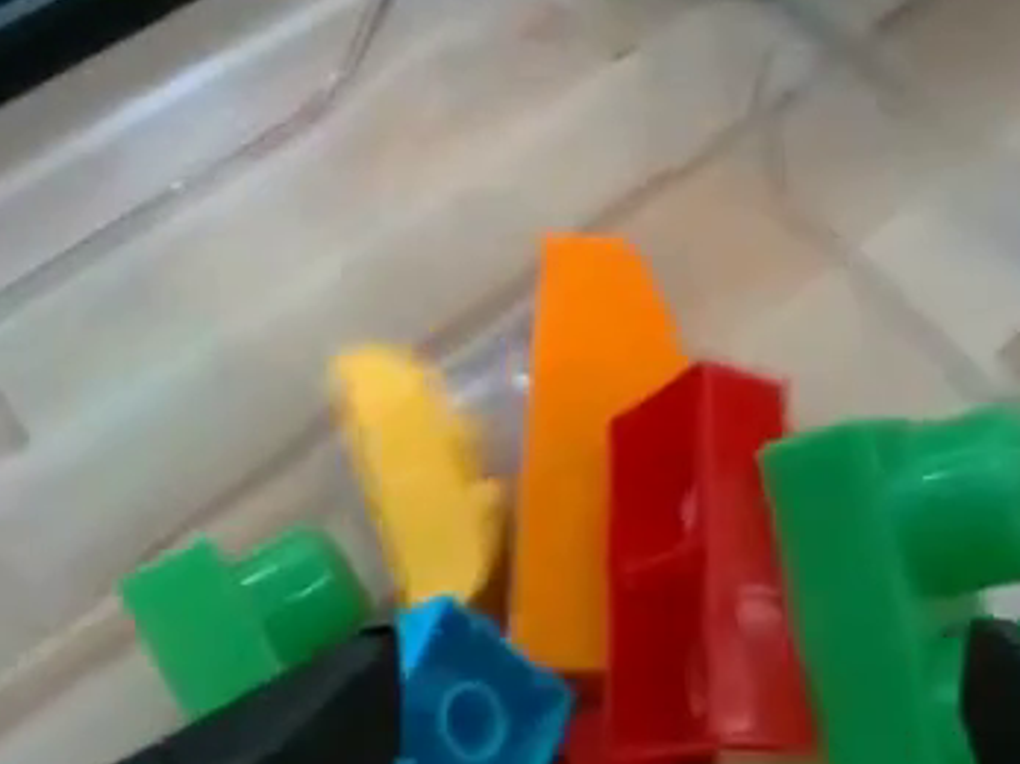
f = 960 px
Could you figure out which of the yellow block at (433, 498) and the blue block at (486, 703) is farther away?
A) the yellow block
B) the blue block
A) the yellow block
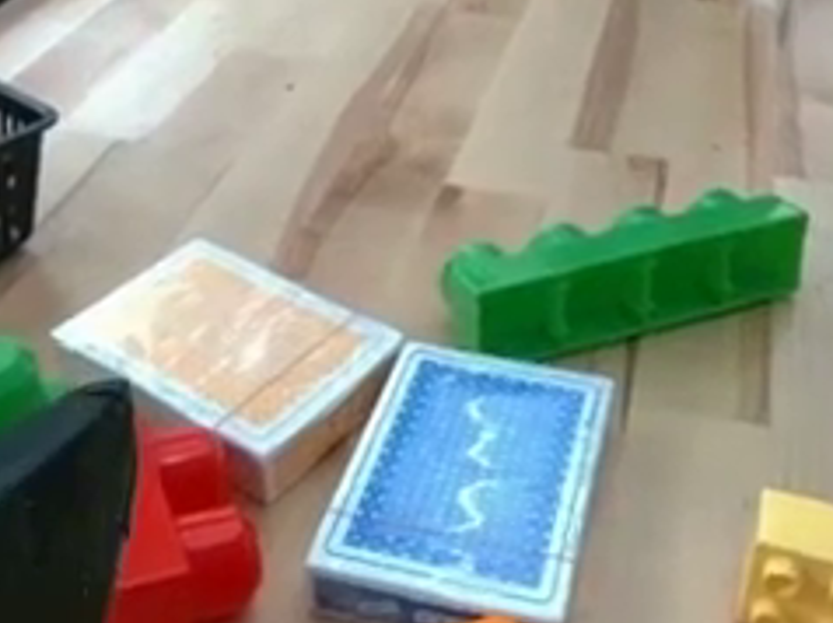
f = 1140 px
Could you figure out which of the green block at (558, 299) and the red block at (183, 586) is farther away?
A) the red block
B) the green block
B) the green block
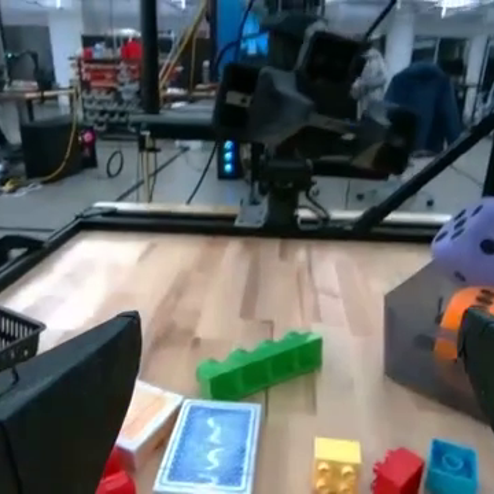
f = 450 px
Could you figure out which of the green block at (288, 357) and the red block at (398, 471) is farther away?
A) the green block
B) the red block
A) the green block
